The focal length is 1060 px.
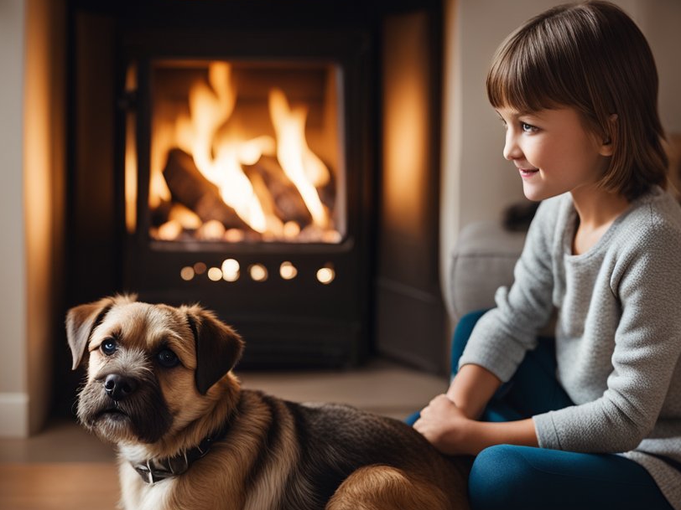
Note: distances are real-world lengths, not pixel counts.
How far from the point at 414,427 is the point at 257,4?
1.53m

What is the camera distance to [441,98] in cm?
295

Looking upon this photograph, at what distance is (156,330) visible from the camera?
5.34ft

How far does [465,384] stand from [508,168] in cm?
86

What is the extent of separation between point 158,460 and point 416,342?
1.51 m

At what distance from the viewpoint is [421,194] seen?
3005 millimetres

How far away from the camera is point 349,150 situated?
3022 millimetres

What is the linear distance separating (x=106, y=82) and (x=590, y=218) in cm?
160

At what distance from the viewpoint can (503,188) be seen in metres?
2.71

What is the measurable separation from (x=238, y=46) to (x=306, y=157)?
14.9 inches

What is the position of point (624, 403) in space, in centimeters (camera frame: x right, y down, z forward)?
(47, 25, 177)

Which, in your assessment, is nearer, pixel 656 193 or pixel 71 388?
pixel 656 193

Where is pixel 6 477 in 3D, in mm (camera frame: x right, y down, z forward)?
(-738, 493, 2309)

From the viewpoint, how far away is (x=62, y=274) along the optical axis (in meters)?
2.99

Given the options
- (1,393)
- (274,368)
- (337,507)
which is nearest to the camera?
(337,507)

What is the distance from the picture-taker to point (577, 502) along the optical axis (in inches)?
70.8

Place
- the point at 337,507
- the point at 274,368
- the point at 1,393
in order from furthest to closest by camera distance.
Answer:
1. the point at 274,368
2. the point at 1,393
3. the point at 337,507

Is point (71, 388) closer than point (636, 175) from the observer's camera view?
No

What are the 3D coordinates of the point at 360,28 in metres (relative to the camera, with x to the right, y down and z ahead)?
(0.05, -0.64, 3.01)

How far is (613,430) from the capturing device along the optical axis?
1.79m

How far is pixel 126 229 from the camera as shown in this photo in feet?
9.76

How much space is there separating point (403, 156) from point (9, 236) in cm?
114
